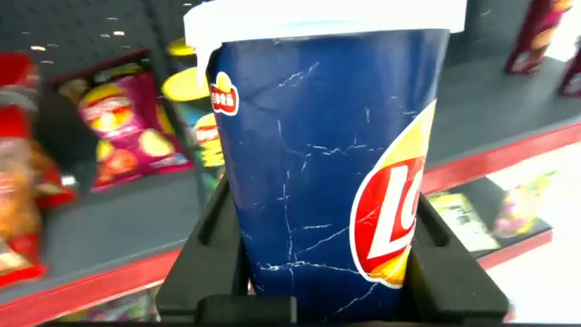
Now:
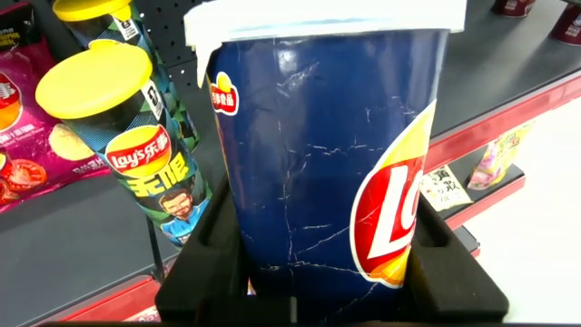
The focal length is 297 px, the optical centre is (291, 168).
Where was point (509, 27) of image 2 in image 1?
[517, 83]
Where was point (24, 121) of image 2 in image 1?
[131, 123]
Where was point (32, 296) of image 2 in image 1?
[115, 248]
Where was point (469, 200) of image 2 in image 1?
[493, 245]
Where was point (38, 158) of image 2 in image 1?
[134, 150]
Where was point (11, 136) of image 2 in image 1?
[121, 132]
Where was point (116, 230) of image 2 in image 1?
[180, 209]
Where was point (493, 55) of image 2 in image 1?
[502, 104]
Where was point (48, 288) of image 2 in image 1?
[127, 244]
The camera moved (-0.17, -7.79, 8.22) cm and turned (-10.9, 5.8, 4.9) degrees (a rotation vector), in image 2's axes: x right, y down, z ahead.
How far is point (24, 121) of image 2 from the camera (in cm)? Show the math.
In image 1: (131, 123)
Lens distortion: small
Corrected for the turn = (131, 123) rotated by (10.9, -5.8, -4.9) degrees = (75, 75)
Disparity in x = 75 - 24 = 51 px
Pixels from centre = 75 - 291 = -216 px
Depth = (focal length * move right - pixels from centre * move ahead) / disparity = (297 * (-0.17) - (-216) * 8.22) / 51 = (-50.49 - (-1775.52)) / 51 = 1725.03 / 51 = 33.8 cm
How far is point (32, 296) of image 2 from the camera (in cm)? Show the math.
In image 1: (115, 248)
Lens distortion: small
Corrected for the turn = (115, 248) rotated by (10.9, -5.8, -4.9) degrees = (85, 209)
Disparity in y = 209 - 296 = -87 px
Pixels from centre = 209 - 168 = 41 px
Depth = (focal length * move down - pixels from centre * move ahead) / disparity = (297 * (-7.79) - 41 * 8.22) / (-87) = (-2313.63 - 337.02) / (-87) = -2650.65 / (-87) = 30.5 cm
